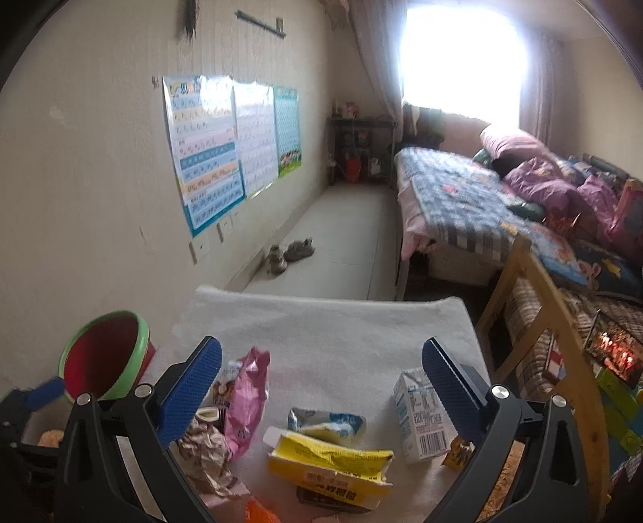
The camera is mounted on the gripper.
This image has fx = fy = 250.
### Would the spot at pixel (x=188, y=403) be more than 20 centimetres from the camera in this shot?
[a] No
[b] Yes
[a]

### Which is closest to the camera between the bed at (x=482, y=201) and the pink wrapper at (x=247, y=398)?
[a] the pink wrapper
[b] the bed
[a]

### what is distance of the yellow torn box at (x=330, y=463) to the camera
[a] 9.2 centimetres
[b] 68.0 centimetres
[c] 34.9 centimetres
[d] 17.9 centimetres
[d]

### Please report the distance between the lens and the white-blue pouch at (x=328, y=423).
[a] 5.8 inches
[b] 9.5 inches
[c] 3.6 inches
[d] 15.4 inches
[b]

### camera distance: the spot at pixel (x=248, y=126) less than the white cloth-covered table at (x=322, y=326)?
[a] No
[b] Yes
[a]

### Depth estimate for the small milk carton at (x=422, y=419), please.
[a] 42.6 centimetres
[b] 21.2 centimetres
[b]

